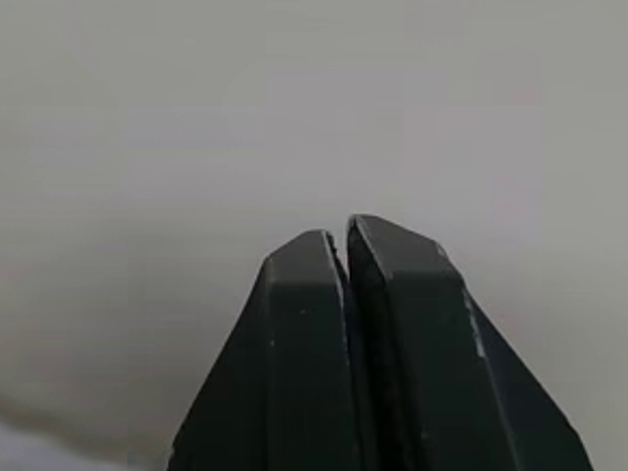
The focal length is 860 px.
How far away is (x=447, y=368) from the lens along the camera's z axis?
2.64 inches

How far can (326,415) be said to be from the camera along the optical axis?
2.54 inches

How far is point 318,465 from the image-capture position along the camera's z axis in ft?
0.20

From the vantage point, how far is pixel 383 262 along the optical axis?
0.08 m

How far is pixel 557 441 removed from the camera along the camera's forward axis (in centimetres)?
6.5

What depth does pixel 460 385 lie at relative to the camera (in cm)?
6.6

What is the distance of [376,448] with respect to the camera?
0.227ft
